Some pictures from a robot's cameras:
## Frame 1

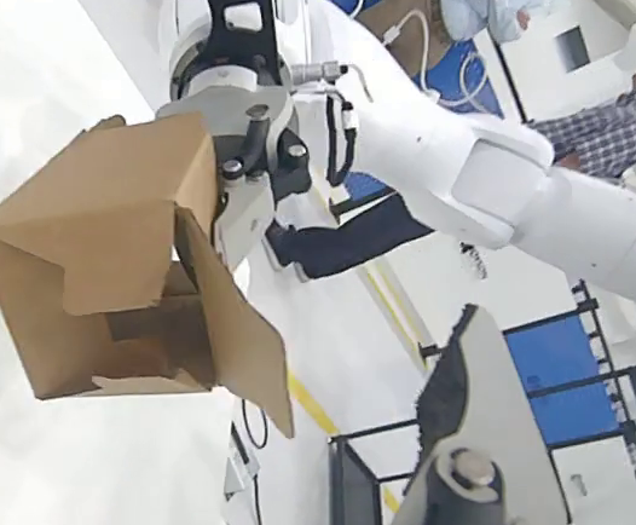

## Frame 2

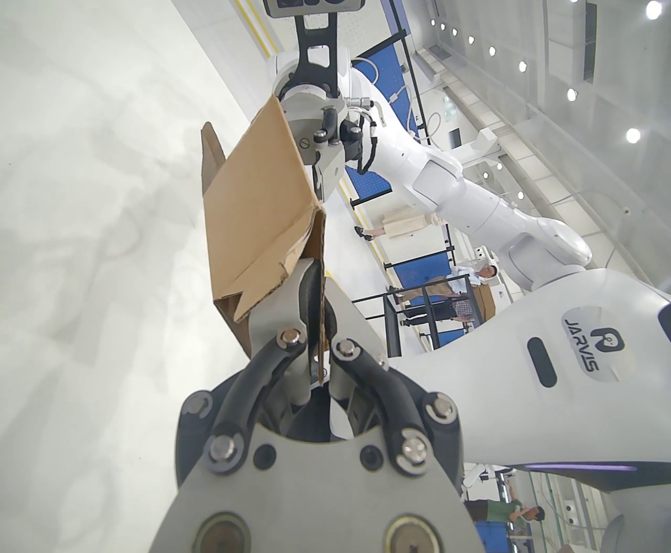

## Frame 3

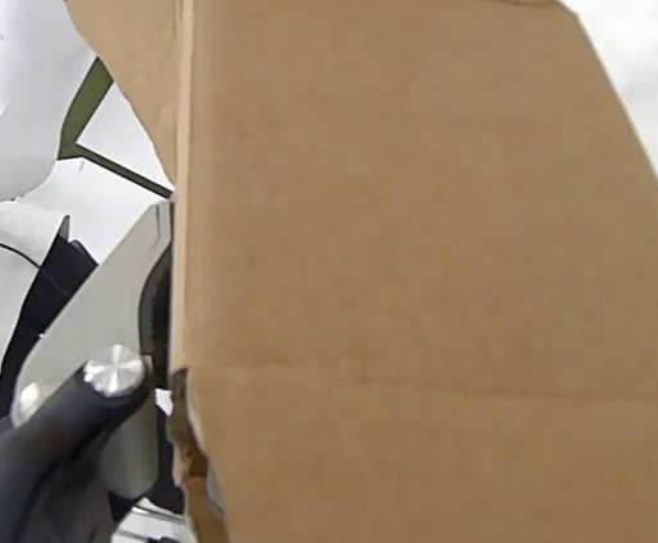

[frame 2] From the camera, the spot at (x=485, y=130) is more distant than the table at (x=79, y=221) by 445 centimetres.
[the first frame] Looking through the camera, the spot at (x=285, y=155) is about 27 centimetres away.
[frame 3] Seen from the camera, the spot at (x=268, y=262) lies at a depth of 7 centimetres.
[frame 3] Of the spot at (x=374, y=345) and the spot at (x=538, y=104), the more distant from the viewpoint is the spot at (x=538, y=104).
